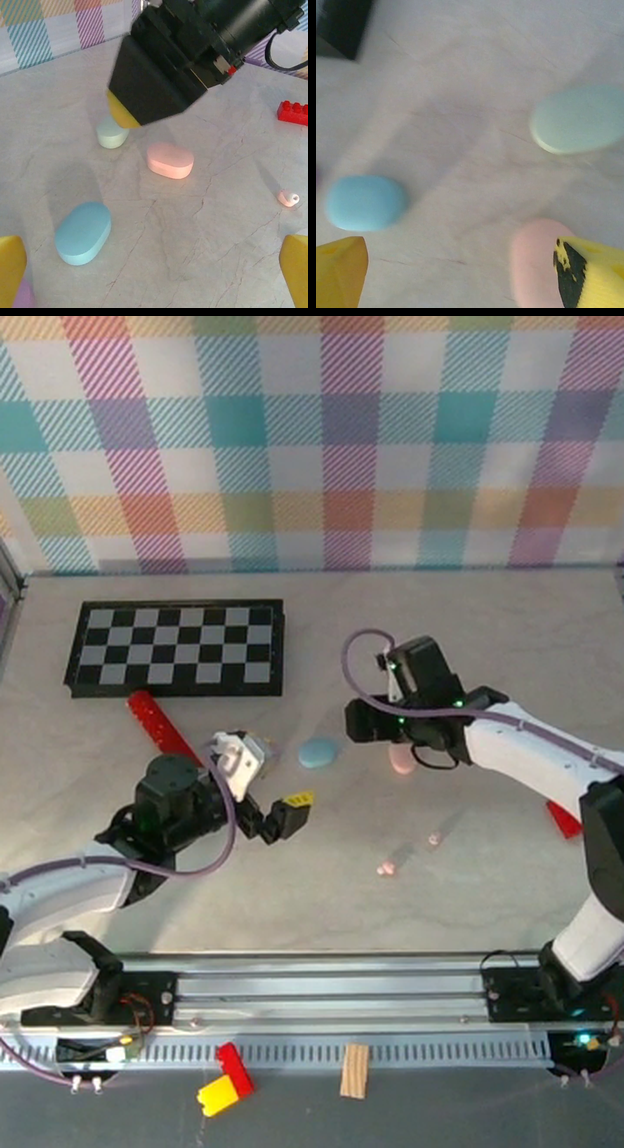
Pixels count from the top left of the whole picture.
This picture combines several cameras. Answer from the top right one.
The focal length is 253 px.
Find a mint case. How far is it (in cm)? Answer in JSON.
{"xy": [582, 119], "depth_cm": 15.5}
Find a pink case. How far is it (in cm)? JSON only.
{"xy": [536, 260], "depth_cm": 15.0}
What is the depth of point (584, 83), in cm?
18.3
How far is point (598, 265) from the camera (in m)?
0.067
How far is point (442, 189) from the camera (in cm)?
19.6
